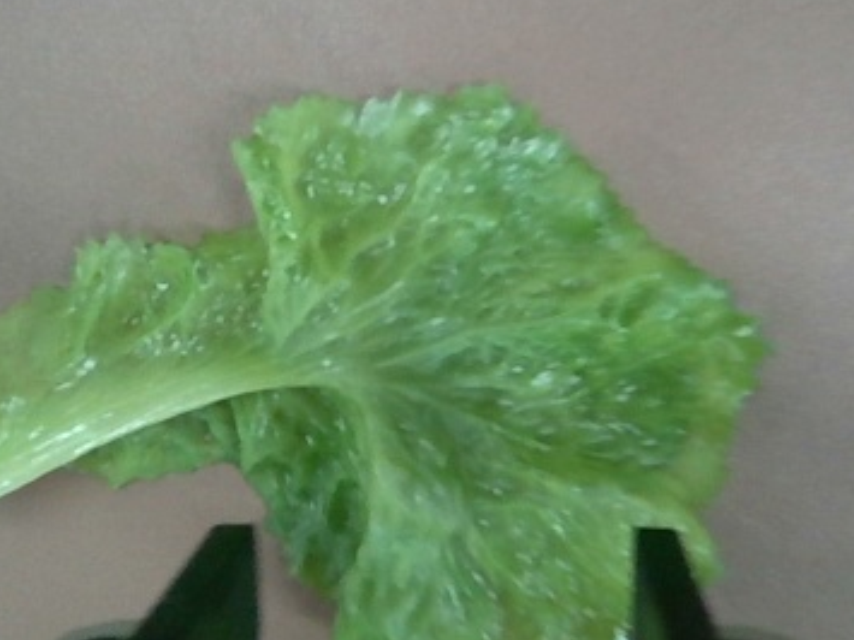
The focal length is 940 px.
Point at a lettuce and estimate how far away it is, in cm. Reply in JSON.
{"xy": [446, 376], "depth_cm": 18.7}
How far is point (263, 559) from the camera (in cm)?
20.8
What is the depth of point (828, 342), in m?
0.206
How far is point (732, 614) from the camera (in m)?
0.215
